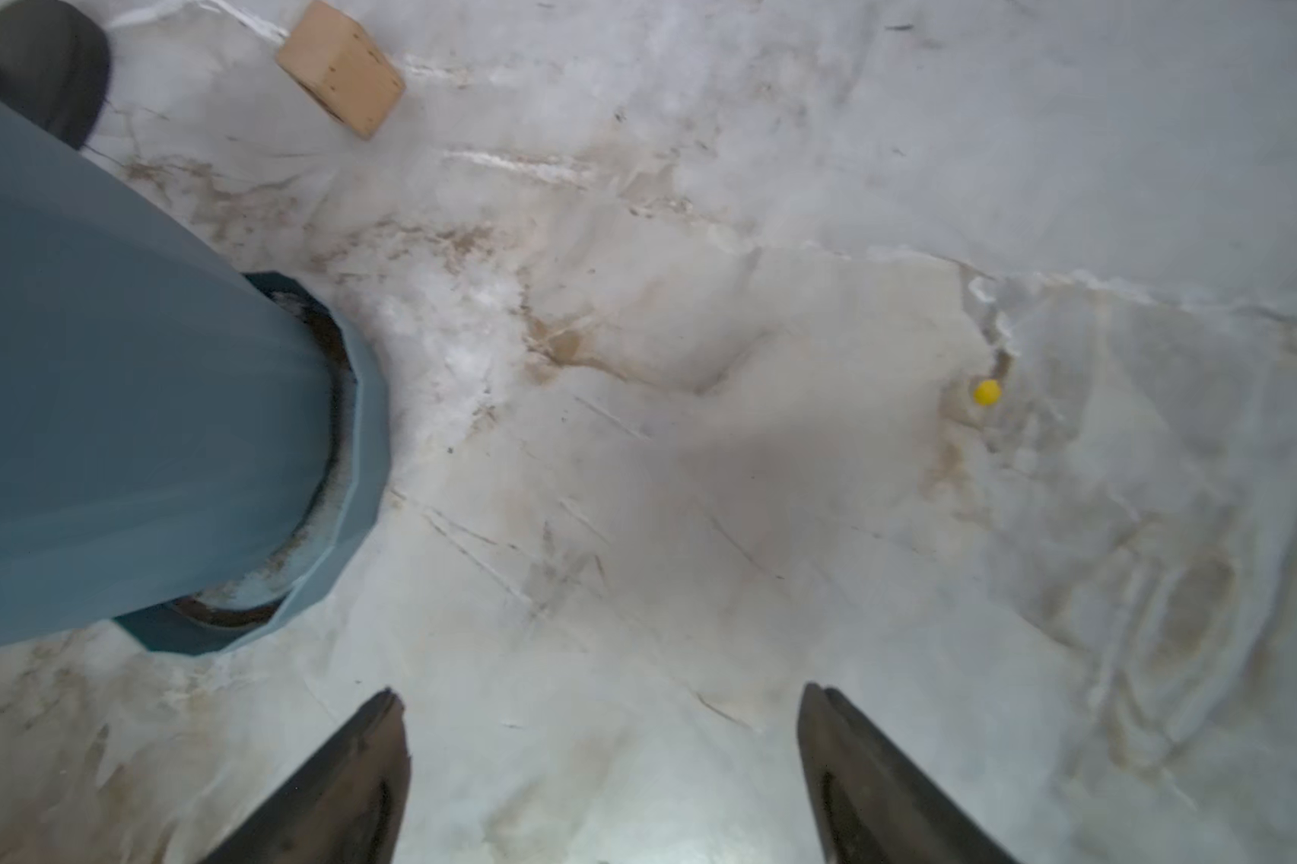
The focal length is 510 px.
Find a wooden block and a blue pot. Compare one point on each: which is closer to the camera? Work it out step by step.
Wooden block: pixel (341, 66), depth ~ 20.0 cm
Blue pot: pixel (86, 407), depth ~ 10.8 cm
Comparison: 10.8 < 20.0
Closer: blue pot
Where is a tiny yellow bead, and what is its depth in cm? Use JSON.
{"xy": [987, 391], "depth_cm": 14.5}
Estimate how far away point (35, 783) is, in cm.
20.4
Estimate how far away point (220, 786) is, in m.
0.184
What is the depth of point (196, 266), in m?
0.143
